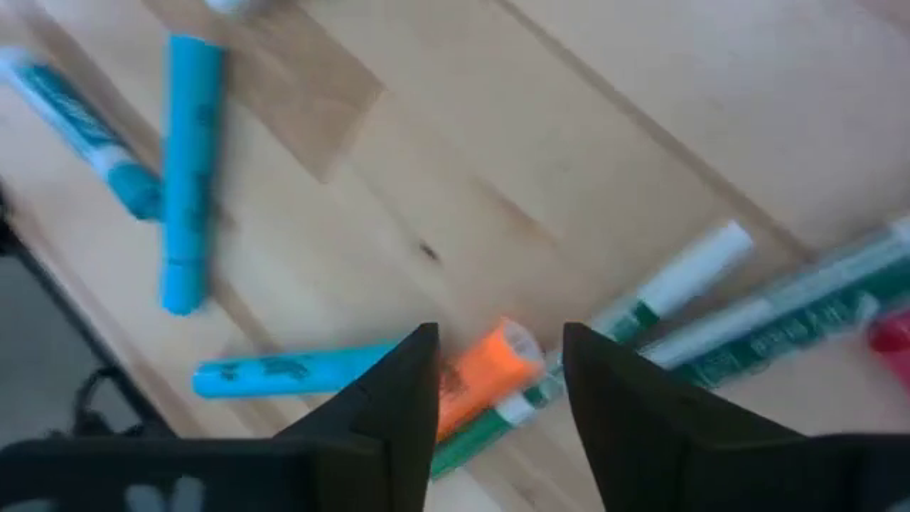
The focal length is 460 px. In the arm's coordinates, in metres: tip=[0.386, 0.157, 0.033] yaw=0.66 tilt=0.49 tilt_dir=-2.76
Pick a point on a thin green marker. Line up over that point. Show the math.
Thin green marker: pixel (718, 251)
Spot straight below the gripper: (551, 291)
Offset right in the image ≈ 0.045 m
Offset up in the image ≈ 0.018 m
Image right, in the arm's axes = (cos(yaw), sin(yaw)) = (cos(0.66), sin(0.66)) = (0.790, 0.613)
Image up, in the arm's axes = (-sin(yaw), cos(yaw)) = (-0.613, 0.790)
Move = offset right × image right + offset up × image up = 0.045 × (0.790, 0.613) + 0.018 × (-0.613, 0.790) = (0.025, 0.042) m
Target = tip + move = (0.386, 0.157) + (0.025, 0.042) = (0.411, 0.199) m
Distance to move = √(0.025² + 0.042²) = 0.049 m
Lined up before the move (within 0.02 m)? 0.049 ≥ 0.02, so no
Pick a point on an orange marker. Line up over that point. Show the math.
Orange marker: pixel (501, 364)
Spot straight below the gripper: (551, 291)
Offset right in the image ≈ -0.011 m
Offset up in the image ≈ -0.021 m
Image right, in the arm's axes = (cos(yaw), sin(yaw)) = (cos(0.66), sin(0.66)) = (0.790, 0.613)
Image up, in the arm's axes = (-sin(yaw), cos(yaw)) = (-0.613, 0.790)
Move = offset right × image right + offset up × image up = -0.011 × (0.790, 0.613) + (-0.021) × (-0.613, 0.790) = (0.004, -0.023) m
Target = tip + move = (0.386, 0.157) + (0.004, -0.023) = (0.390, 0.134) m
Distance to move = √(0.004² + (-0.023)²) = 0.023 m
Lined up before the move (within 0.02 m)? 0.023 ≥ 0.02, so no
